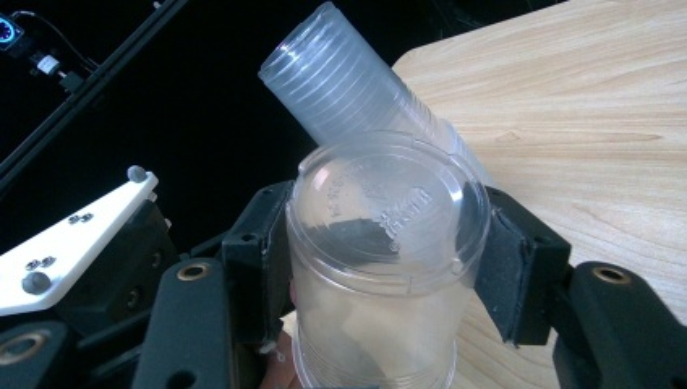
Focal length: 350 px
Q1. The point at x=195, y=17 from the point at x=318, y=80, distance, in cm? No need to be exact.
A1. 101

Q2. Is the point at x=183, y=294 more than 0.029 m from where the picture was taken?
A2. yep

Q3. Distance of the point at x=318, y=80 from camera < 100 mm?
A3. nope

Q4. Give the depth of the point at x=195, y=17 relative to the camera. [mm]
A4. 972

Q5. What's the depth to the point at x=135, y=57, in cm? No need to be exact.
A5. 96

